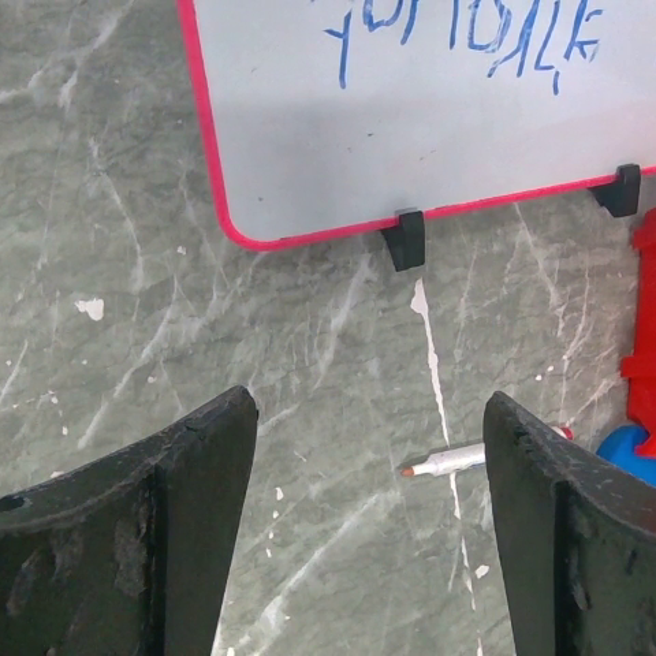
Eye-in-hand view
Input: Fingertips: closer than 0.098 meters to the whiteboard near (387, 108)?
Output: Nope.
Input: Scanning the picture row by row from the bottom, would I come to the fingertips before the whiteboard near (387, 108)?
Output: Yep.
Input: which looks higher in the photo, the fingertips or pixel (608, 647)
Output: The fingertips are higher in the photo.
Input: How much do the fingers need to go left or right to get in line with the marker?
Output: It's 0.044 meters to the right.
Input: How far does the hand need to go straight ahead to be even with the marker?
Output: About 0.077 meters along the axis.
